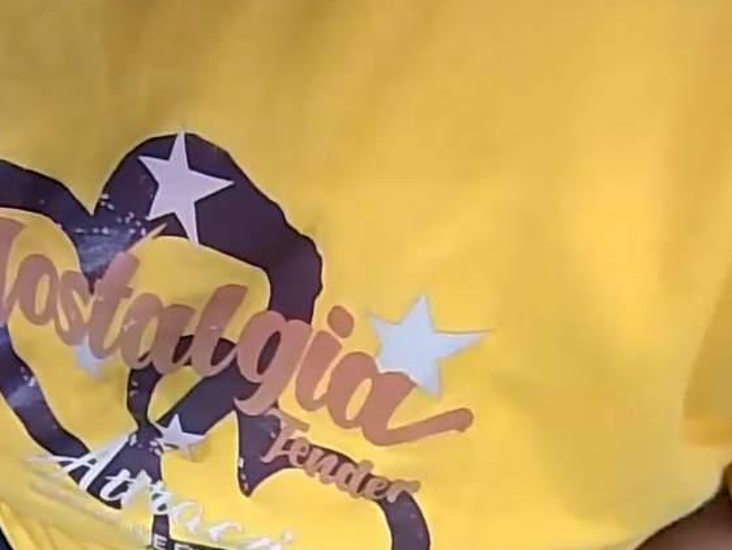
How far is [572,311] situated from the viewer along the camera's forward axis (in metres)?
0.147

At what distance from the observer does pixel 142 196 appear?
171mm

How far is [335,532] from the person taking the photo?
0.616 feet

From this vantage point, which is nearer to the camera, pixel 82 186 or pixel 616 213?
pixel 616 213

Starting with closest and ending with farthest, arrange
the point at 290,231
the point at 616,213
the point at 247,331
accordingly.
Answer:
1. the point at 616,213
2. the point at 290,231
3. the point at 247,331

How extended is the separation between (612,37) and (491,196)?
31 mm

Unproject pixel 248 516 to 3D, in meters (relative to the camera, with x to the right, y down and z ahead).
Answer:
(-0.032, 0.065, 0.195)

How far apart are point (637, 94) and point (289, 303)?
0.080 metres

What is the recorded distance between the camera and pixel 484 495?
17.6 cm

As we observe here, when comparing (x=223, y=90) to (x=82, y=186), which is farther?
(x=82, y=186)

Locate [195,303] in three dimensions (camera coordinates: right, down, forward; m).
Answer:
(-0.041, 0.007, 0.173)

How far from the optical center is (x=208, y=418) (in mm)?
191

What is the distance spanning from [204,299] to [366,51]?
66mm

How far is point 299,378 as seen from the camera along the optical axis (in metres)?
0.181

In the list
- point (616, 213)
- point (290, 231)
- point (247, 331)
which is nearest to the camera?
point (616, 213)

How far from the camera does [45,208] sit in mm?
175

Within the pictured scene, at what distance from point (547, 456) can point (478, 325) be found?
0.117 ft

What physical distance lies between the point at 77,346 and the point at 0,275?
31mm

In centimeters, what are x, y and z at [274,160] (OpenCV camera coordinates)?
(-1.9, -2.3, 15.1)

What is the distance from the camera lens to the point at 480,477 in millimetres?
174

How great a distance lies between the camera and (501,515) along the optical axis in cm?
17.8

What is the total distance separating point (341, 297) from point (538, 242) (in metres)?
0.042

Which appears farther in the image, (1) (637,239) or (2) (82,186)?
(2) (82,186)
